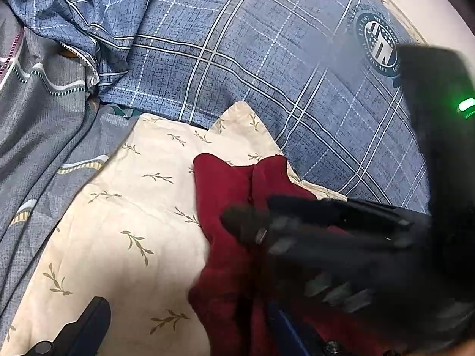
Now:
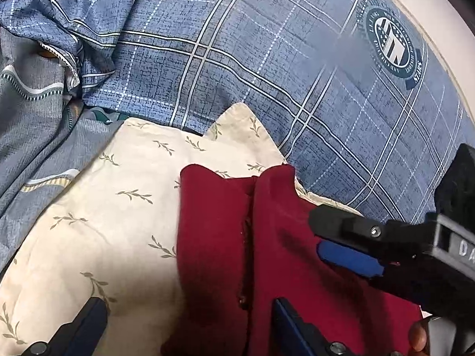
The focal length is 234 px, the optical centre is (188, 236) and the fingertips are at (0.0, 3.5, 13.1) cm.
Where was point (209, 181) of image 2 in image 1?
[218, 167]
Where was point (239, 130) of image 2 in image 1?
[240, 125]
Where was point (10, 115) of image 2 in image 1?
[38, 108]
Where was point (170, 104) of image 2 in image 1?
[178, 101]
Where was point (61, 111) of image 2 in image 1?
[84, 106]
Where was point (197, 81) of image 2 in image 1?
[203, 82]
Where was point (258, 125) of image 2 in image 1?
[257, 120]
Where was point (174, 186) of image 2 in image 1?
[188, 172]
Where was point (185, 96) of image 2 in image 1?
[193, 95]
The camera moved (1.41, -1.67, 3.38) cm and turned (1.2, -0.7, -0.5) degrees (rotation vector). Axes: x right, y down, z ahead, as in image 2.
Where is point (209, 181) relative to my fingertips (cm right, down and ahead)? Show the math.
Match in image 1: (218, 167)
Lens distortion: too large to triangulate
Depth ≈ 16.6 cm
Right of the camera = (x - centre x) · depth / focal length = (209 - 188) · 16.6 / 234 = 1.5 cm
Down from the camera = (y - centre y) · depth / focal length = (181 - 236) · 16.6 / 234 = -3.9 cm
Offset = (right, down, depth) - fingertips = (1.5, -3.9, 16.6) - (0.0, 3.5, 13.1) = (1.5, -7.4, 3.5) cm
Between the fingers? no
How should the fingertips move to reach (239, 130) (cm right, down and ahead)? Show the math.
Match in image 1: (240, 125)
Lens distortion: too large to triangulate
Depth ≈ 23.4 cm
Right of the camera ≈ 5.6 cm
Down from the camera ≈ -11.6 cm
Offset = (right, down, depth) - fingertips = (5.6, -11.6, 23.4) - (0.0, 3.5, 13.1) = (5.6, -15.1, 10.3) cm
Between the fingers? no
